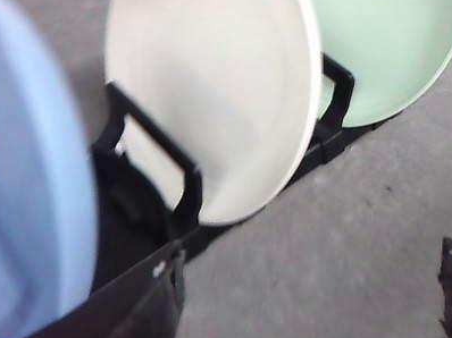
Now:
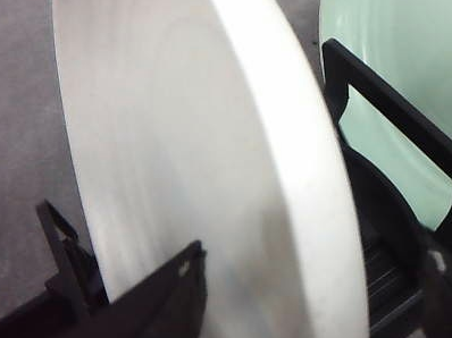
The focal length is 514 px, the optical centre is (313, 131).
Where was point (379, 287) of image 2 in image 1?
hidden
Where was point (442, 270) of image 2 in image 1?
on the gripper
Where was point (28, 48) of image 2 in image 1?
hidden
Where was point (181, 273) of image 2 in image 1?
on the gripper
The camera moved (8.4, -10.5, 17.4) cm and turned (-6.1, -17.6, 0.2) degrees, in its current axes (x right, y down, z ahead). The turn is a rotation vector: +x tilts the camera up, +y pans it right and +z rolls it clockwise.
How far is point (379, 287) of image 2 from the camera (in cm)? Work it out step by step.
Same point in image 1: hidden, so can't triangulate
Estimated depth ≈ 22.7 cm
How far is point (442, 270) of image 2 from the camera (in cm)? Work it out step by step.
Same point in image 1: it moves with the camera, so can't triangulate
Estimated depth ≈ 10.8 cm
